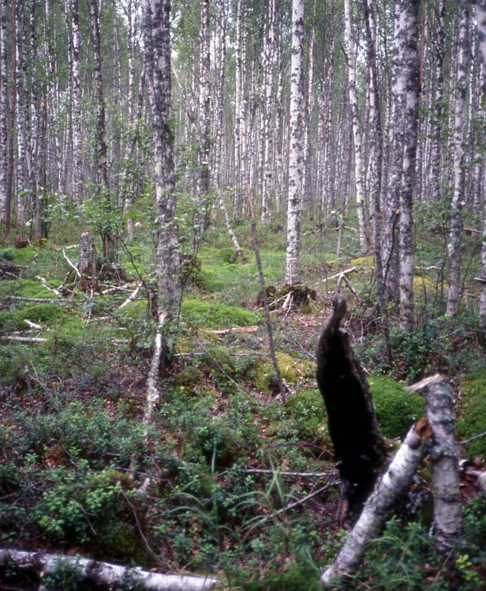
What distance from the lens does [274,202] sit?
27.3 meters

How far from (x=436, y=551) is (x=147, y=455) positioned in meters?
2.68

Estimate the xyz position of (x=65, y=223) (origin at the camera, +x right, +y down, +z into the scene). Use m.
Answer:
(-7.72, -3.13, 19.30)

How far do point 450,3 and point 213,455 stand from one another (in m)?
23.3

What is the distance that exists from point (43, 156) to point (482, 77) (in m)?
13.2

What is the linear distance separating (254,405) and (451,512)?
2874 millimetres

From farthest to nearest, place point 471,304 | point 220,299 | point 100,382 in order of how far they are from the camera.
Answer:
point 220,299 → point 471,304 → point 100,382

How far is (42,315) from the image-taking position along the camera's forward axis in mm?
8227

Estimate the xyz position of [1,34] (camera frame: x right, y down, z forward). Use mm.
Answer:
(-9162, -9895, 16812)

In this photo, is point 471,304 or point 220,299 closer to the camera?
point 471,304

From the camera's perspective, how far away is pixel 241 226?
70.7ft

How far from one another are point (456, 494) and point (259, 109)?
31355 mm

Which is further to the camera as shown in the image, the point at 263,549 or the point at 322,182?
the point at 322,182

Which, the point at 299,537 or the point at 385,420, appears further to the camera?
the point at 385,420

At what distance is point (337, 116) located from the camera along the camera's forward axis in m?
37.7

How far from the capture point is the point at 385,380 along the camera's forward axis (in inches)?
218

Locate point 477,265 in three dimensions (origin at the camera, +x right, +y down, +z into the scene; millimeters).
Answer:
(5877, -754, 11094)

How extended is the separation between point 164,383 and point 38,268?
755 centimetres

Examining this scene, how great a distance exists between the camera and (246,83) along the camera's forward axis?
28.1m

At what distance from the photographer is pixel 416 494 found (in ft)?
11.9

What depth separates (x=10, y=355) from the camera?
635cm

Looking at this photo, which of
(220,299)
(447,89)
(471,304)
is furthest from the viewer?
(447,89)

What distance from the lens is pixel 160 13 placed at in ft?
22.8
